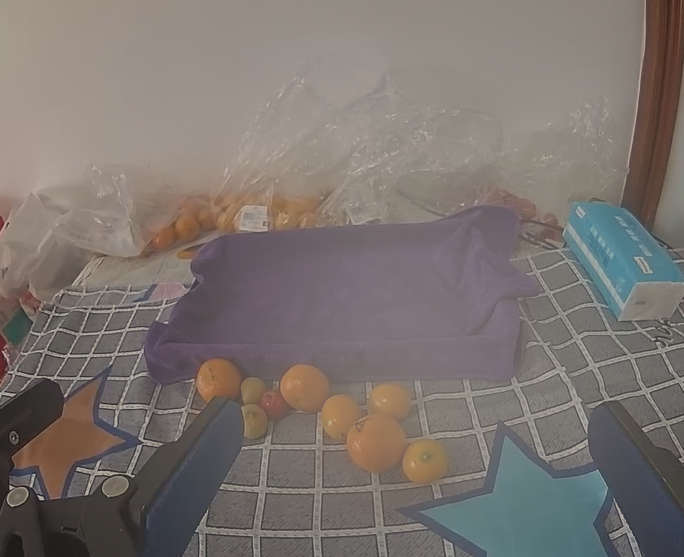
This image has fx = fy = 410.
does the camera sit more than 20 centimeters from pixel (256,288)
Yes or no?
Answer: yes
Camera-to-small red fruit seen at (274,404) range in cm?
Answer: 32.1 centimeters
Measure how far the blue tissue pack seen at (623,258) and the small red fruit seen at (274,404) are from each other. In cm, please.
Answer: 36.0 centimeters
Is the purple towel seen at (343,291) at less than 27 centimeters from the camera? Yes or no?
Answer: no
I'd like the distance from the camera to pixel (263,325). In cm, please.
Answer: 41.8 centimeters
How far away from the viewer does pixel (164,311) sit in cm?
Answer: 46.3 centimeters
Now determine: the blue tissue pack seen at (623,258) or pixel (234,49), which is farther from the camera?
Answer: pixel (234,49)
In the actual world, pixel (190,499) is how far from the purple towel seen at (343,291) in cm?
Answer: 37.3 centimeters
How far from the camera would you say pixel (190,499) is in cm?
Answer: 7.9 centimeters
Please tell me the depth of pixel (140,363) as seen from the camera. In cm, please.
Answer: 39.3 centimeters
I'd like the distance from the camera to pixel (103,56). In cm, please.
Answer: 53.6 centimeters
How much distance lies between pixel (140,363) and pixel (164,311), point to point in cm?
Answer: 8.6 centimeters
